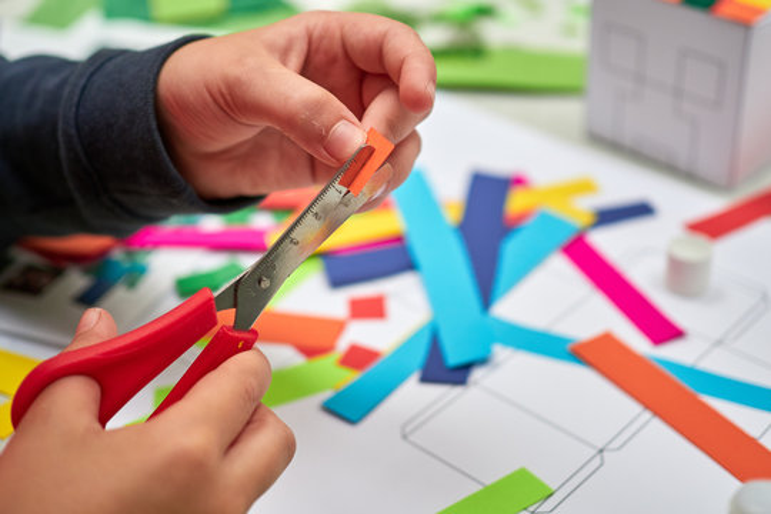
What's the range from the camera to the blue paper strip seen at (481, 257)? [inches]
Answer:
20.2 inches
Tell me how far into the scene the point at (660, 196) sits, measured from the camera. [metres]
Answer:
0.544 metres
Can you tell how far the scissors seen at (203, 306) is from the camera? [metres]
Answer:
0.375 metres
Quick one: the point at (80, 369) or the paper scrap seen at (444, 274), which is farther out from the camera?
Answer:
the paper scrap seen at (444, 274)
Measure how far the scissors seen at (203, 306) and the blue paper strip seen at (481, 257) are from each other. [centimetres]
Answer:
16.6 centimetres
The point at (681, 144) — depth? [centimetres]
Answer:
55.3 centimetres
